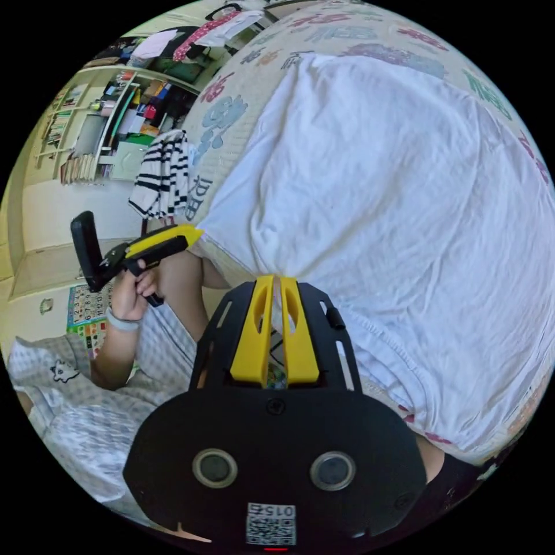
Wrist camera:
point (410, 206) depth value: 11 centimeters
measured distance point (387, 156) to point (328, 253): 12 centimeters
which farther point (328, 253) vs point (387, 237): Point (328, 253)
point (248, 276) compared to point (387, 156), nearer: Point (387, 156)
